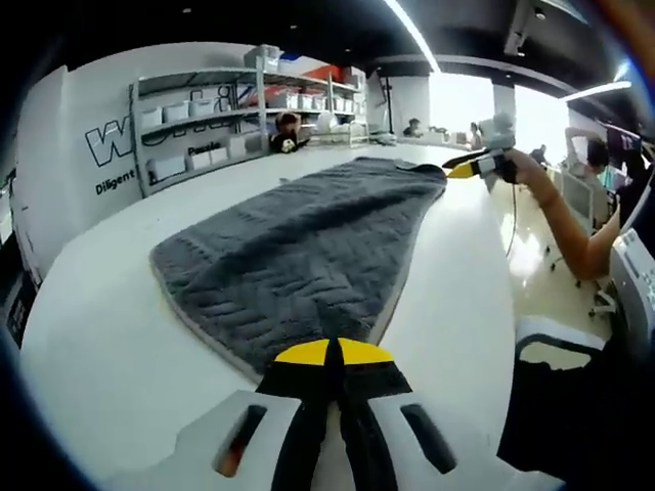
Work out how far the grey textured towel @ (306, 247) is from the camera's viewpoint. Answer in metres.
0.221
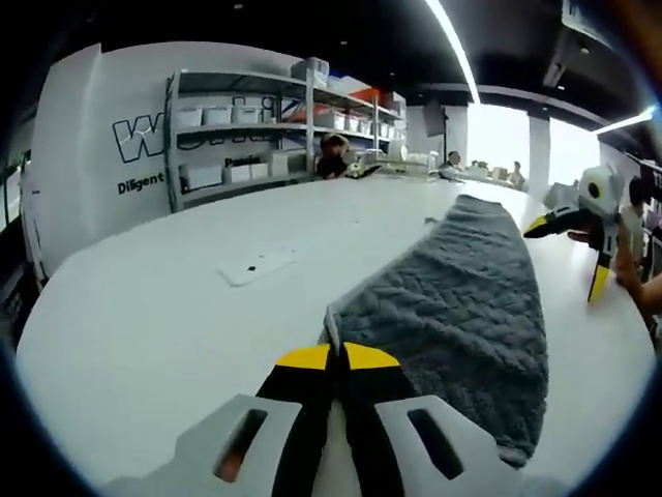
Work out how far the grey towel @ (465, 300) is from the camera's viewpoint. Answer in metres.
0.168
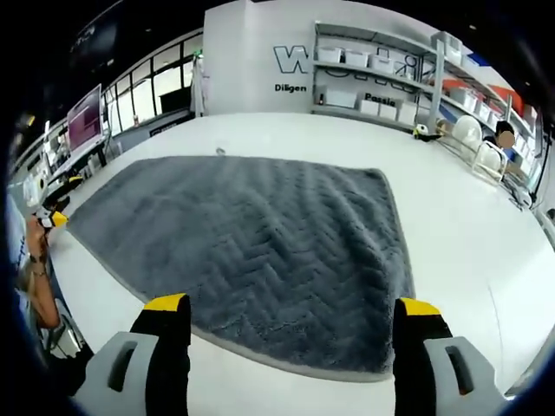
Work out how far the shelves @ (373, 82) is from the camera's viewpoint. Answer in metres.
1.843
